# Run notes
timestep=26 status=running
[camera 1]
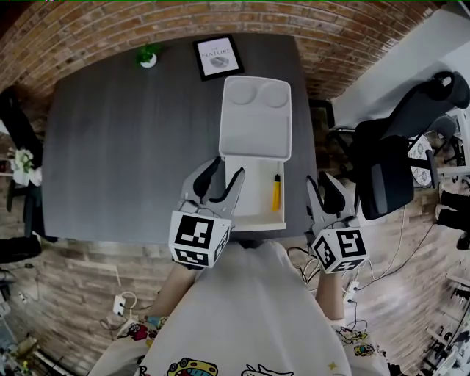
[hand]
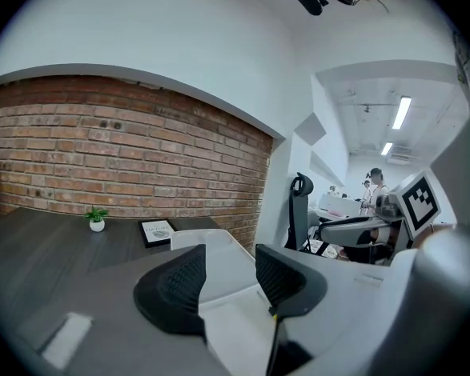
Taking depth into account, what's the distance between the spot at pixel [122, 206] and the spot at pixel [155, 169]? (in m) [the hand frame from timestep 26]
Approximately 0.251 m.
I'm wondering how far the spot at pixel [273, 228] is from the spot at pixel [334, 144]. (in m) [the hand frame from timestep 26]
Approximately 2.128 m.
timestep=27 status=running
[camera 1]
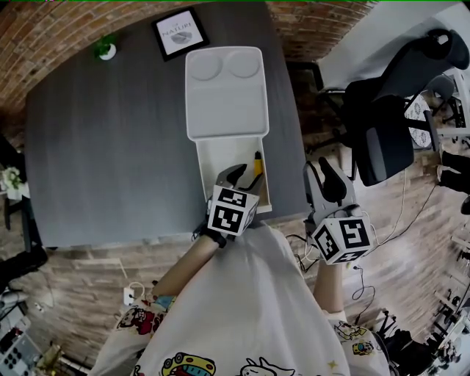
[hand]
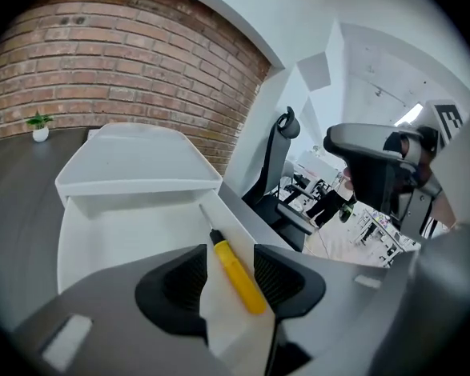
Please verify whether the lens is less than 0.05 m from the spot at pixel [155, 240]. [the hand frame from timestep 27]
No.
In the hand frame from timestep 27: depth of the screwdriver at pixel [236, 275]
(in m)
Approximately 0.115 m.
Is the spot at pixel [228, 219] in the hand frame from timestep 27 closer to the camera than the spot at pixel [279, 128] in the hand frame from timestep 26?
Yes.
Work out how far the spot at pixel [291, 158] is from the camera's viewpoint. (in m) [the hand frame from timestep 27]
Approximately 1.957 m.
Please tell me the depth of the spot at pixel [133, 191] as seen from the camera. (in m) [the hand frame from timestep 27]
Approximately 0.094 m.
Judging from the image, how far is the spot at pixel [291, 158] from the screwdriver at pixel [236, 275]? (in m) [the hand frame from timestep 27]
Approximately 2.164 m.
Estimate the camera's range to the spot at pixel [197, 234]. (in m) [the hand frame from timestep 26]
Approximately 0.359 m.
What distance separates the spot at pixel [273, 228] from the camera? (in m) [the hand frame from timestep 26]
Approximately 0.933 m.
